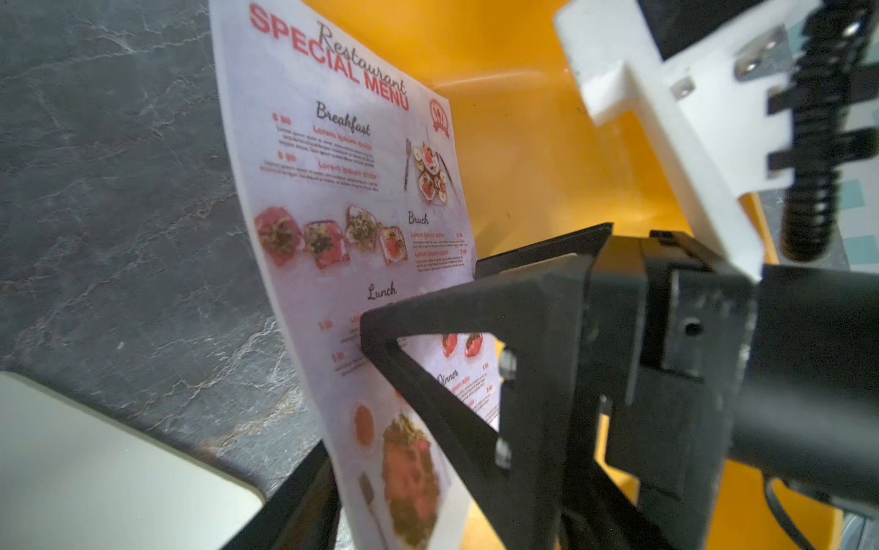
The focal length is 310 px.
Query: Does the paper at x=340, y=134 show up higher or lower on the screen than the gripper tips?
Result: Higher.
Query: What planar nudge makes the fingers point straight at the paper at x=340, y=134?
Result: 1.6 inches left, 3.0 inches up.
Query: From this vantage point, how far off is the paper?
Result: 4.8 inches.
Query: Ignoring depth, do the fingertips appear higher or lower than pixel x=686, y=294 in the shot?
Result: Lower.
